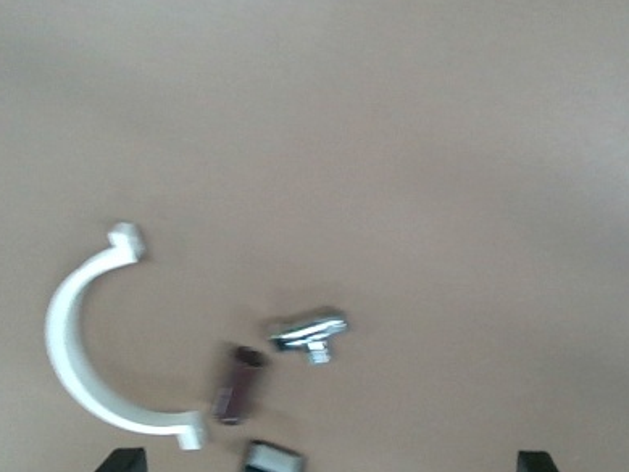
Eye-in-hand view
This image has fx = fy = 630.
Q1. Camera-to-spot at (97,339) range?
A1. 546 mm.

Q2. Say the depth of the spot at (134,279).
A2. 527 mm.

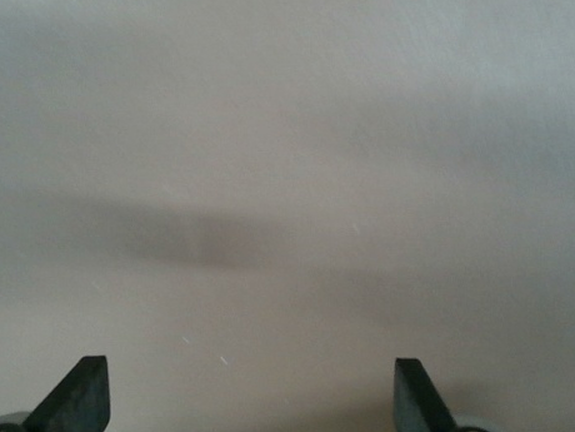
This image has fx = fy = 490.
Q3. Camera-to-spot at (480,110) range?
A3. 247 mm.

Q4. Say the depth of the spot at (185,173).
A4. 249 mm.

